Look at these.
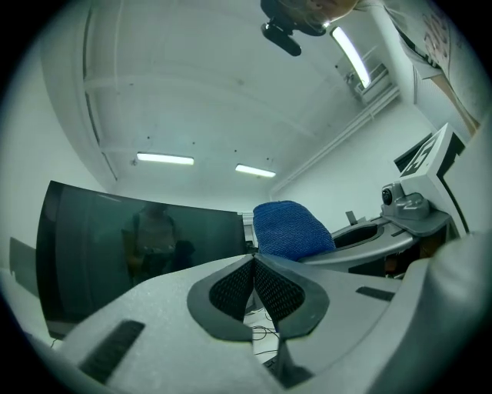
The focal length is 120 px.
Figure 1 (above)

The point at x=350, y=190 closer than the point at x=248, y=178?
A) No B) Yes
B
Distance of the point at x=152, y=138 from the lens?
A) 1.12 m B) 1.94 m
B
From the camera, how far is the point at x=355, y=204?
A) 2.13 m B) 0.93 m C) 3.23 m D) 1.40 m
A
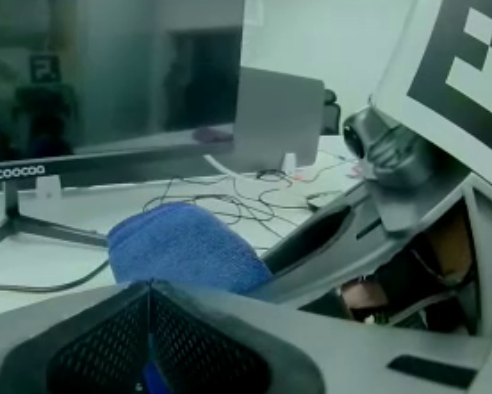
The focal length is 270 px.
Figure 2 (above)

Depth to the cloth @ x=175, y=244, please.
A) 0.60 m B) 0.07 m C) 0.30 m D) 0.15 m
D
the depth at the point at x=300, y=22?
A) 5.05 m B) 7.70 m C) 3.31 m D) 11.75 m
C
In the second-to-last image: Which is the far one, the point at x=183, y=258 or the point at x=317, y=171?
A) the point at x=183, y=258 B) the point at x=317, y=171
B
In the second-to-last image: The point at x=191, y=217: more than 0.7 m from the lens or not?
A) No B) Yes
A
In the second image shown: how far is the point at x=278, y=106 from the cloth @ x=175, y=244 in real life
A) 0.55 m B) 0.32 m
A
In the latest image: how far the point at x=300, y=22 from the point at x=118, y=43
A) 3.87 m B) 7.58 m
A
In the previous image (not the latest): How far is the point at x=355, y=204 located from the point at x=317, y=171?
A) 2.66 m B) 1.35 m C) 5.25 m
B
